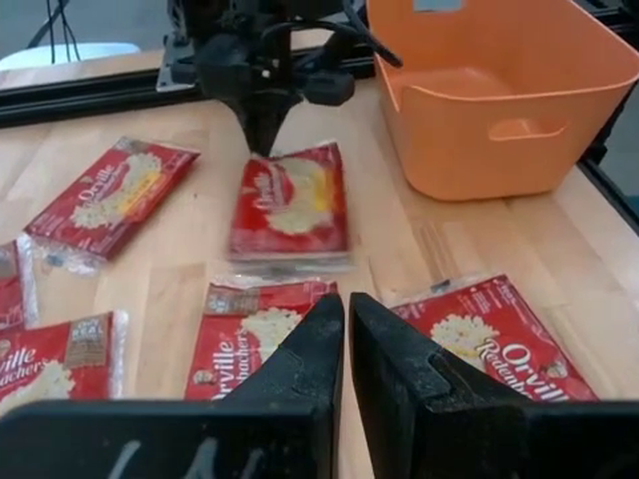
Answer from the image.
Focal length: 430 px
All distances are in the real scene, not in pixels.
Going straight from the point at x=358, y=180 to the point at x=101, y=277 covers 260 millimeters.
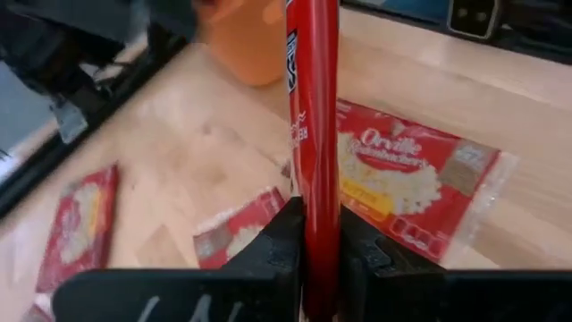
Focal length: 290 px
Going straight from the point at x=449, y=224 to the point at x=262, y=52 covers 261 millimeters.
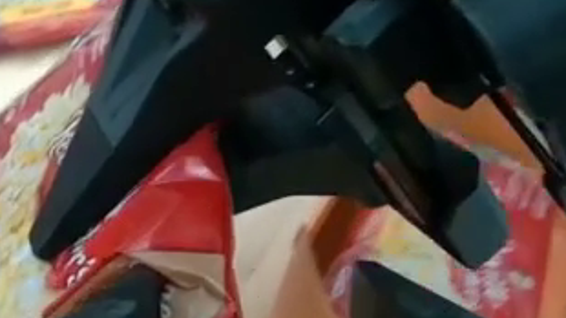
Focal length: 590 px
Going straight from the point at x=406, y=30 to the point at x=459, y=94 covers 23 millimeters.
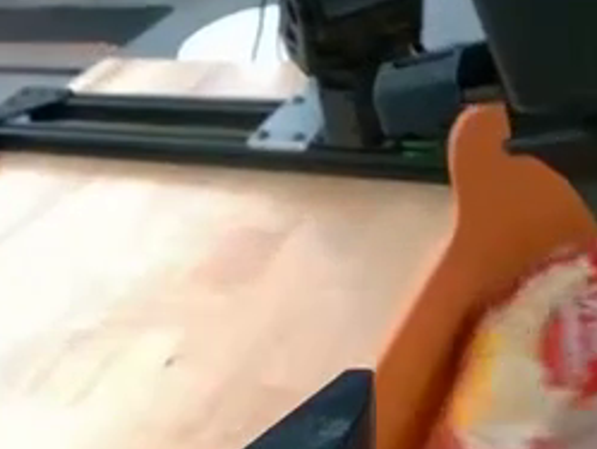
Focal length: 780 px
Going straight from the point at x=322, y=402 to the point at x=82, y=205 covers 557 millimeters.
